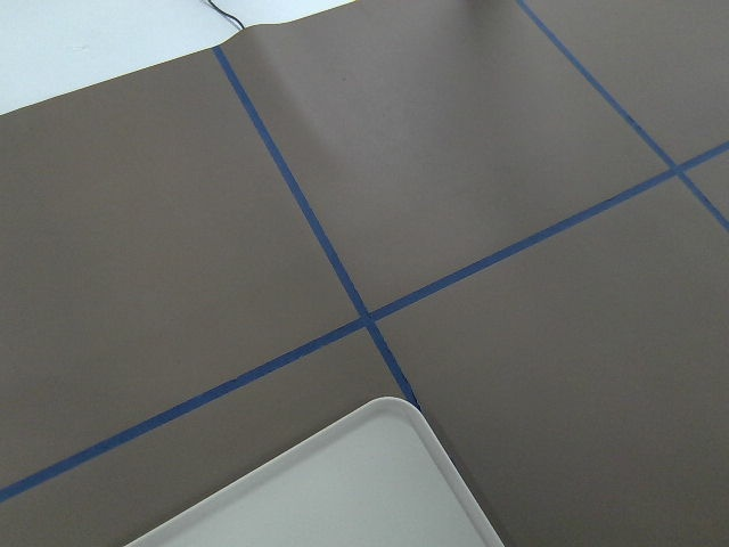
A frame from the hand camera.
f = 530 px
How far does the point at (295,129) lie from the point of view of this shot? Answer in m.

Approximately 0.599 m.

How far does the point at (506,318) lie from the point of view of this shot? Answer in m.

Approximately 0.514 m.

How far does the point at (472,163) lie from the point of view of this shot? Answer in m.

Approximately 0.591 m.

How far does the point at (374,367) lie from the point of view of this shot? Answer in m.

Approximately 0.487 m.

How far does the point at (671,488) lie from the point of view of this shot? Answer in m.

Approximately 0.455 m.

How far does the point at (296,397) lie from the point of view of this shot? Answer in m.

Approximately 0.472 m.

